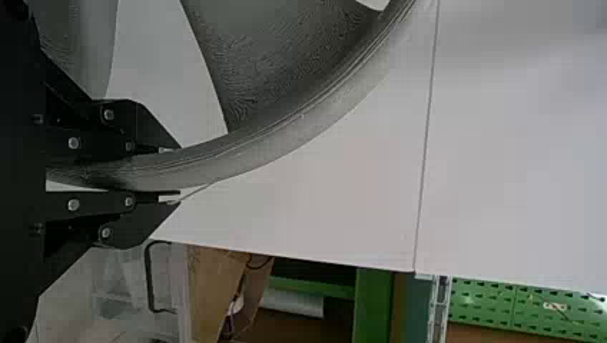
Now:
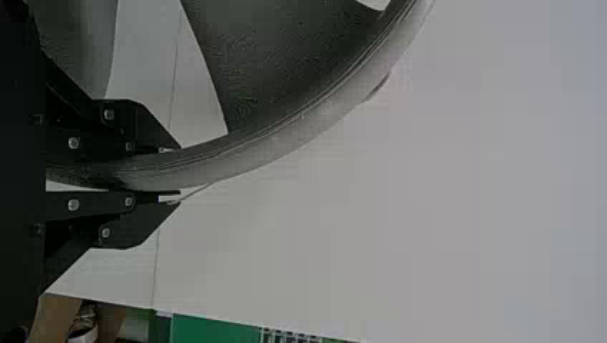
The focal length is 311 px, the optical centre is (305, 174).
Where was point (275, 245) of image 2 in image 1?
[566, 197]
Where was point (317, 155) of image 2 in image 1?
out of view
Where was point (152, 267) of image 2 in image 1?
[414, 229]
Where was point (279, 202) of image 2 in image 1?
[573, 147]
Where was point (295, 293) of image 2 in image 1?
[591, 250]
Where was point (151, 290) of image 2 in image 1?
[412, 253]
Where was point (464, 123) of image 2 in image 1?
out of view
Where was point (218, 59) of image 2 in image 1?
moved
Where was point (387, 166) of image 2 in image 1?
out of view
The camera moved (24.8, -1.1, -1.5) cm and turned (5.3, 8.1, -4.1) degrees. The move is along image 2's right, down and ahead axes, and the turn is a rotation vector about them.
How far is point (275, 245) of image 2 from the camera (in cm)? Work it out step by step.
In image 1: (566, 197)
Lens distortion: small
Without the rotation = (566, 197) rotated by (-5.3, -8.1, 4.1) degrees = (498, 238)
Disparity in x = 498 − 275 = 223 px
Pixels from centre = 498 − 305 = 193 px
Depth = (focal length × move right − pixels from centre × move ahead) ÷ disparity = (311 × 24.8 − 193 × (-1.5)) ÷ 223 = (7712.8 − (-289.5)) ÷ 223 = 8002.3 ÷ 223 = 35.9 cm
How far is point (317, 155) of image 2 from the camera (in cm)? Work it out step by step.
In image 1: out of view, so can't triangulate
Depth ≈ 34.6 cm
